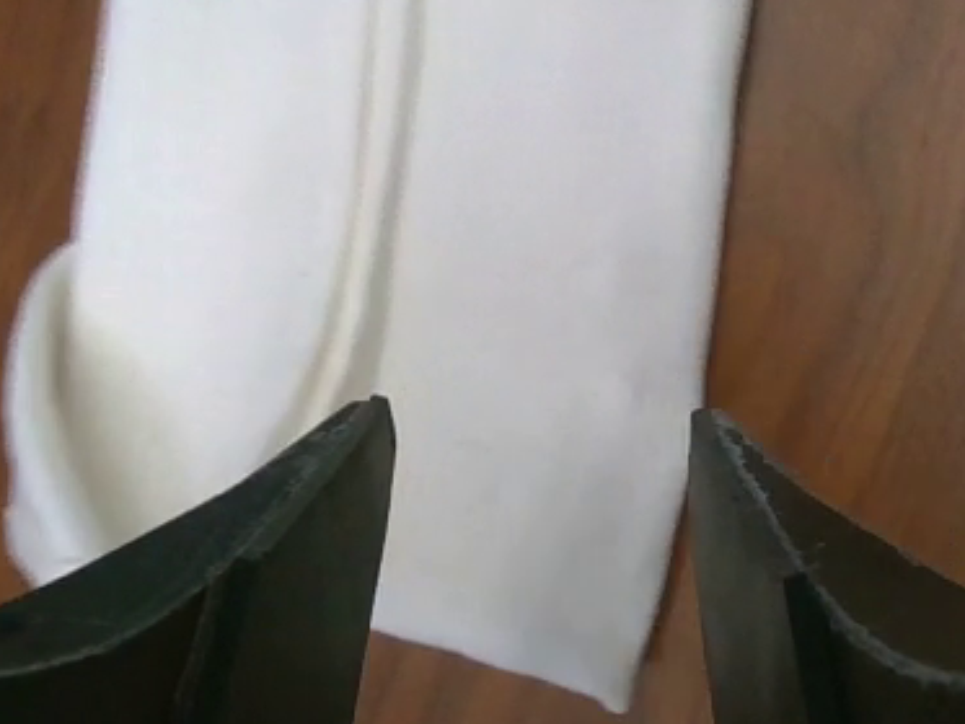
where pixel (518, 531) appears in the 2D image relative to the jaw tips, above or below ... below
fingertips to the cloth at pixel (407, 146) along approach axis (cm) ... 10.1
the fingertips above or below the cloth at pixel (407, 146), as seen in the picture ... below
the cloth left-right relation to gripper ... left
